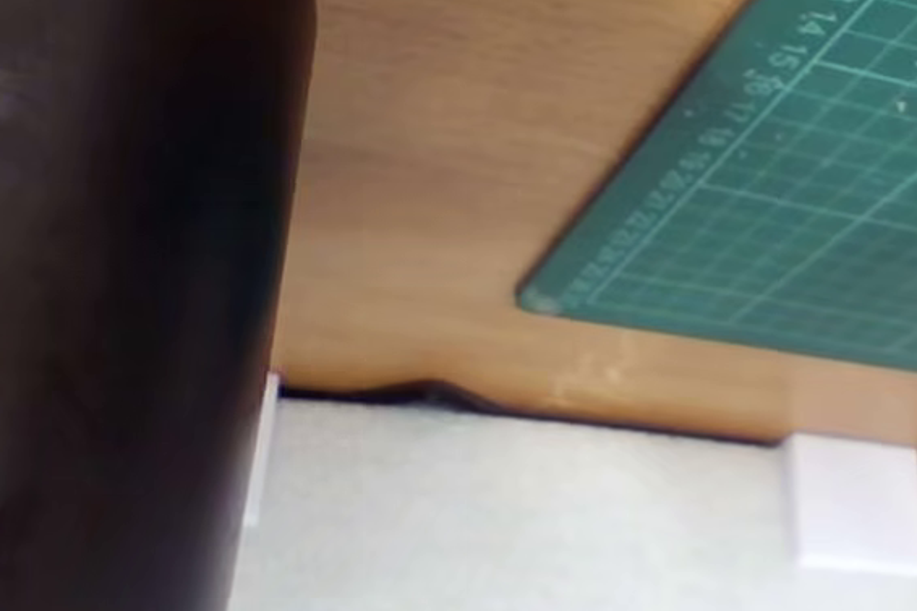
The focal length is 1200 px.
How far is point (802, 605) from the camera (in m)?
0.603
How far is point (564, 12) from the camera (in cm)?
29.3
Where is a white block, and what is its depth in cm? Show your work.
Position in the image: (857, 504)
Edge pixels: (856, 440), (856, 571)
Apparent size = 571 - 440 = 131 px
Physical size ≈ 6.6 cm
Depth = focal length * physical size / apparent size = 1200 * 6.6 / 131 = 60.5 cm
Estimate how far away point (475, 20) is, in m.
0.296
